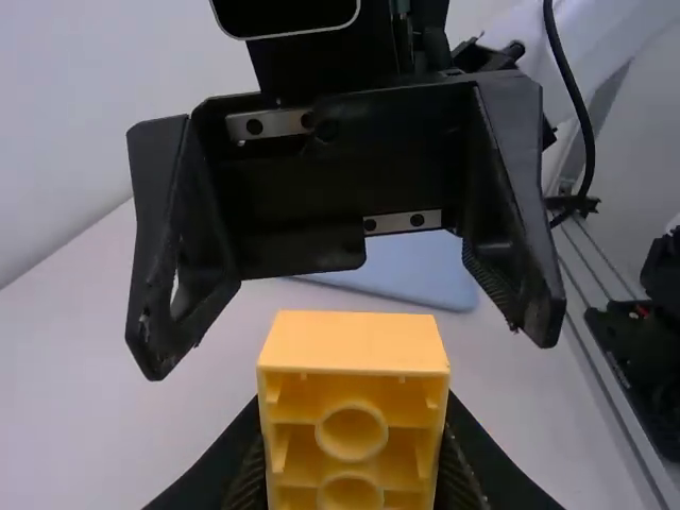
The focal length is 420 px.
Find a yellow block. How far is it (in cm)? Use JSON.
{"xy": [353, 385], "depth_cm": 7.2}
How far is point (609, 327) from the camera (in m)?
0.50
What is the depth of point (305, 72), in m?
0.14
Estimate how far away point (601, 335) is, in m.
0.49
